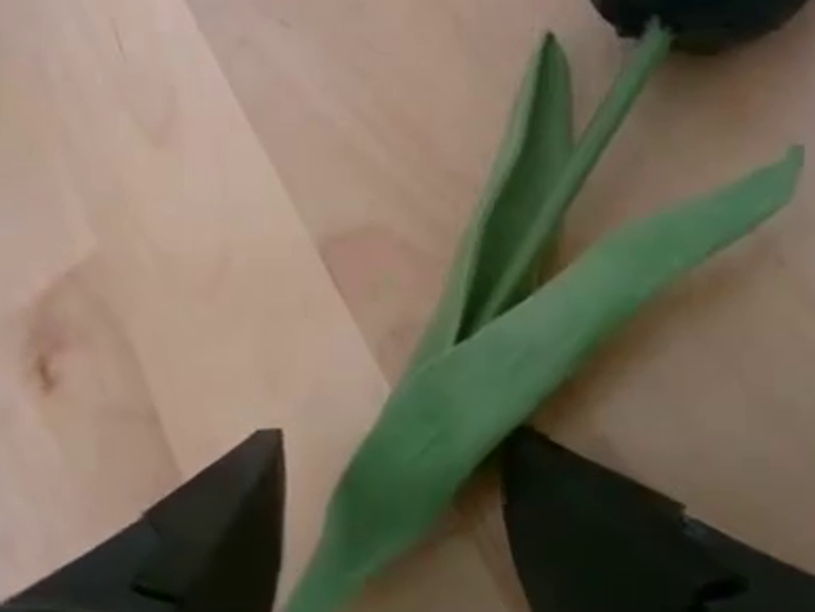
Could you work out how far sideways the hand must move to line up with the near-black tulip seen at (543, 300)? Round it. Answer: Around 2 centimeters right.
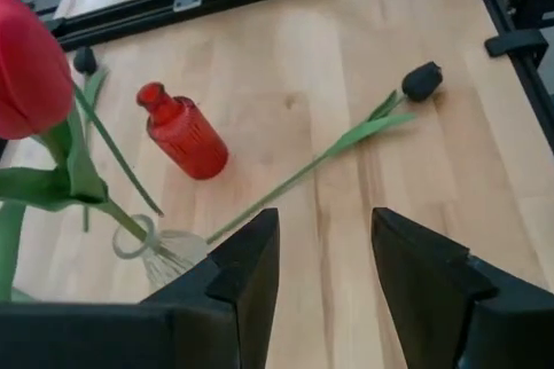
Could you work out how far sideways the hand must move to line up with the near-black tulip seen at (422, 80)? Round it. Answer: Around 13 centimeters right.
